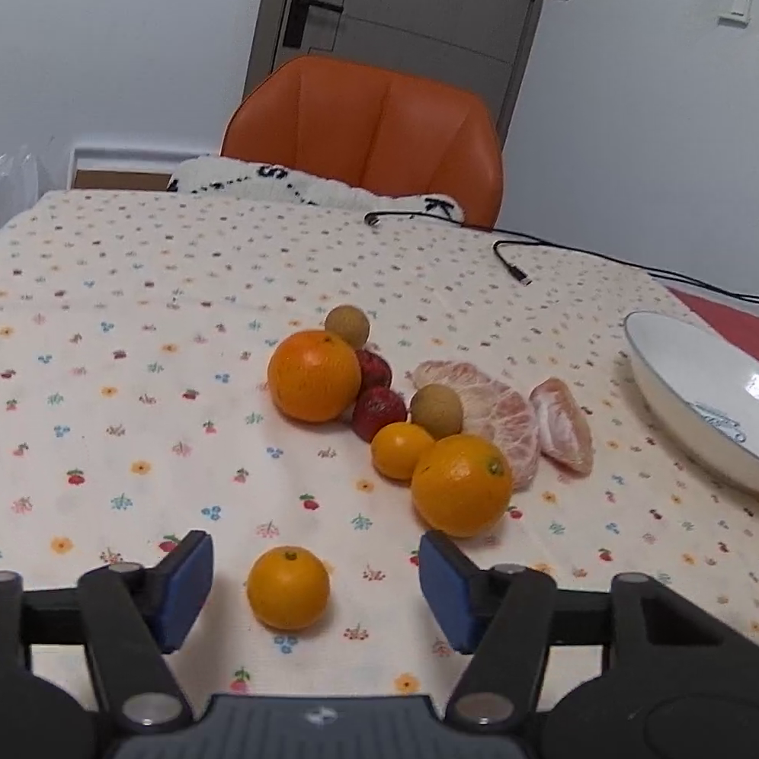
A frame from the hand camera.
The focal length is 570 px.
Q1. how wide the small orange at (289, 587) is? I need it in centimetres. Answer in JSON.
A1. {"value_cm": 2.5}

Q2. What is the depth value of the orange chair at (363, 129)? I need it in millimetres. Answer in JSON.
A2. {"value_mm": 912}

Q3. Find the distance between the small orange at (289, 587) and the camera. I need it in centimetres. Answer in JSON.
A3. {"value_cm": 15.8}

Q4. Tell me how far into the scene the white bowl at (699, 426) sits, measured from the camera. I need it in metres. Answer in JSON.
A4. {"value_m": 0.265}

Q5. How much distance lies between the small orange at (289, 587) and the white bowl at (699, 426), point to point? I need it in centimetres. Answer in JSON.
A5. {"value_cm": 24.8}

